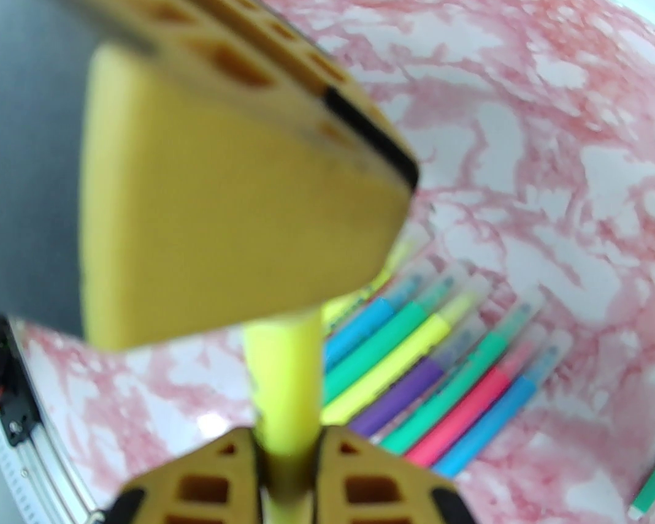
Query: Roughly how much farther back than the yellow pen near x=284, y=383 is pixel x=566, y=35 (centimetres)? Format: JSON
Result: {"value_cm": 20.3}
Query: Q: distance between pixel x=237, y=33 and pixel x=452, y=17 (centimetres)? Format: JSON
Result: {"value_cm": 34.2}
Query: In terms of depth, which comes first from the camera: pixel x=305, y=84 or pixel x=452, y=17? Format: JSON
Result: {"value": "pixel x=305, y=84"}
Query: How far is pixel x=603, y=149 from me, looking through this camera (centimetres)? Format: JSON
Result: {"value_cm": 23.8}
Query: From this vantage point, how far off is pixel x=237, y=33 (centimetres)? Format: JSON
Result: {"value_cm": 6.3}
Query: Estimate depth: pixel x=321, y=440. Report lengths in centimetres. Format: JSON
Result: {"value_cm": 8.2}
